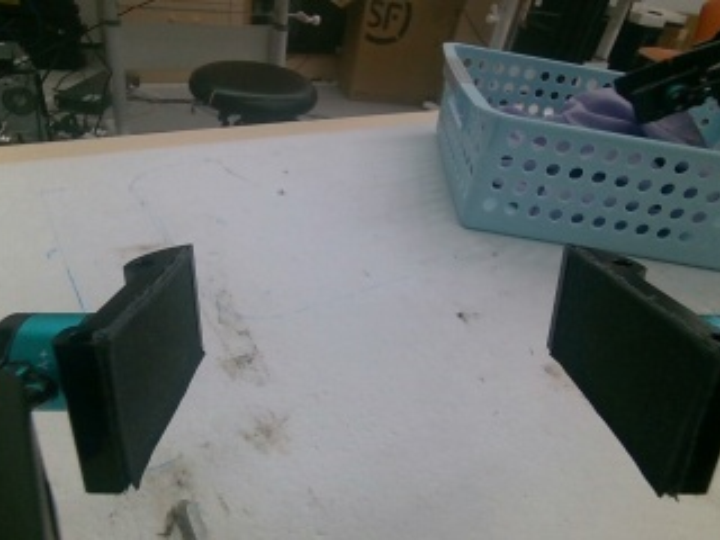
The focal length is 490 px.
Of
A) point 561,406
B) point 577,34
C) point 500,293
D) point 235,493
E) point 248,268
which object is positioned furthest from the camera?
point 577,34

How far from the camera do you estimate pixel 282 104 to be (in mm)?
1140

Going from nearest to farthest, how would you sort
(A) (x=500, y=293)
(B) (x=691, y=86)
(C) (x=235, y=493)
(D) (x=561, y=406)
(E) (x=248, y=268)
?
(C) (x=235, y=493) < (D) (x=561, y=406) < (E) (x=248, y=268) < (A) (x=500, y=293) < (B) (x=691, y=86)

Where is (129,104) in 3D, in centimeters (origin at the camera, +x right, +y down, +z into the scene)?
(-97.9, -70.2, 201.0)

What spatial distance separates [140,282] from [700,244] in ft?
1.23

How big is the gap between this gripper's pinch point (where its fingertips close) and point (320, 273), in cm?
16.2

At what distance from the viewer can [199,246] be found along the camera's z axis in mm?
274

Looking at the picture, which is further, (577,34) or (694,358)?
(577,34)

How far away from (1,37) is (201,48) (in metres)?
1.11

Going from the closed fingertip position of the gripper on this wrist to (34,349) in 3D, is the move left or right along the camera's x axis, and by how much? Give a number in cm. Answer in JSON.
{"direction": "left", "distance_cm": 5.4}

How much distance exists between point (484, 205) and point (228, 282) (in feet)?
0.59

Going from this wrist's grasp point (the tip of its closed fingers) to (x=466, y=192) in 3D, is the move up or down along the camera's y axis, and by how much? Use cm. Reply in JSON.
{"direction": "up", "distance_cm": 6.0}

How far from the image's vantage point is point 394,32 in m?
2.45

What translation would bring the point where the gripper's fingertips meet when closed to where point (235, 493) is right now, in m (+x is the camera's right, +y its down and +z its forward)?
(-0.046, 0.069, 0.051)

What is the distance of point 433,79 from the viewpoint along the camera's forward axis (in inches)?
104.30

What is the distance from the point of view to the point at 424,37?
2.50 meters

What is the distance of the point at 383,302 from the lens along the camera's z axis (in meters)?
0.26

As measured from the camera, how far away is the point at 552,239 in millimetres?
346

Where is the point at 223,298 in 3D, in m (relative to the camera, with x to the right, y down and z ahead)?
(-0.069, 0.014, 0.243)

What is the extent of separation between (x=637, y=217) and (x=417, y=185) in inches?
6.06

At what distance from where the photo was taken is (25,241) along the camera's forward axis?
0.25 meters

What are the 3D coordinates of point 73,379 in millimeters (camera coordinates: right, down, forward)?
(-40, 15, 66)

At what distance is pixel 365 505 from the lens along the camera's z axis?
170mm

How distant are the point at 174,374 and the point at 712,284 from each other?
37.4 cm

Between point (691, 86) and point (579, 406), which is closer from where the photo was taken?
point (579, 406)

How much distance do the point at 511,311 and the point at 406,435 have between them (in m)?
0.11

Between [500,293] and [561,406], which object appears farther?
[500,293]
